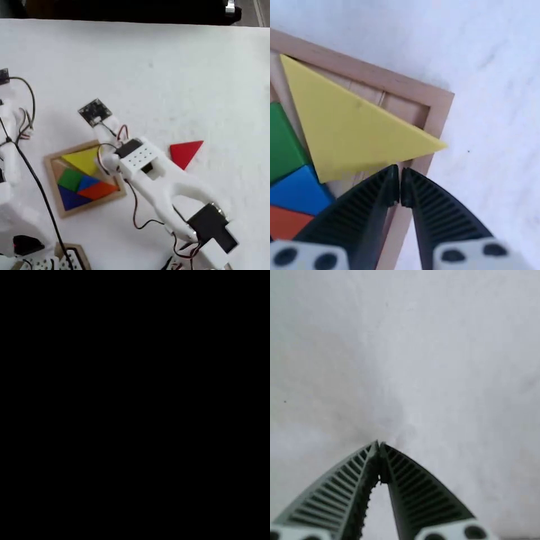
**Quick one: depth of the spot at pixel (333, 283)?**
about 10.9 centimetres

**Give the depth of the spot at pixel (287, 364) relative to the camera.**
about 11.6 centimetres

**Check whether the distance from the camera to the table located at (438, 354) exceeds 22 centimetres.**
no

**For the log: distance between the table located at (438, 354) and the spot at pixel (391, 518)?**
about 8.9 centimetres

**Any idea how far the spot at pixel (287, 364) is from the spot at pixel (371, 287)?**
about 5.1 centimetres

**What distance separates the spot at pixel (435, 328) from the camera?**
about 11.5 centimetres

